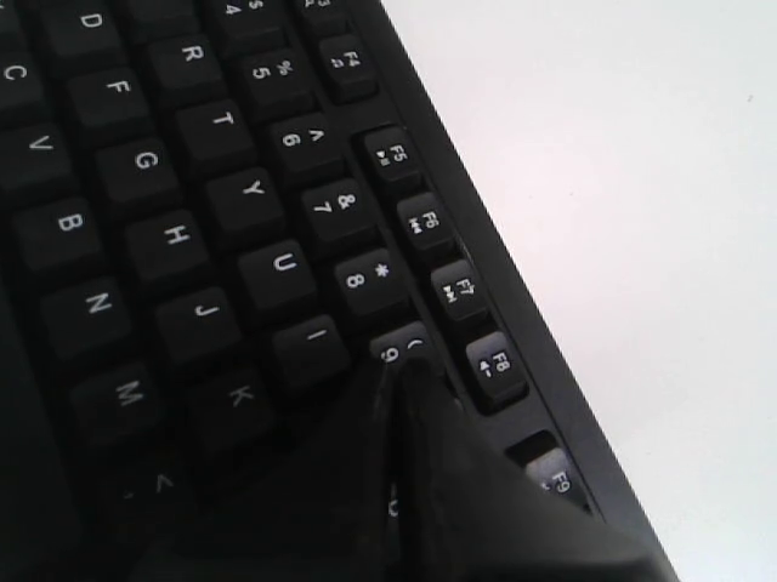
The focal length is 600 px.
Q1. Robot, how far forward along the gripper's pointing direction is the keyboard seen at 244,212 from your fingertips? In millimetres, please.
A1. 31

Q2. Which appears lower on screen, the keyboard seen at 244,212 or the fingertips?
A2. the fingertips

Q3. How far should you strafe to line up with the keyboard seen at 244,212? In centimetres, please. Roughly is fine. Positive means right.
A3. -3

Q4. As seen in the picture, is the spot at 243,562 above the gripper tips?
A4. no

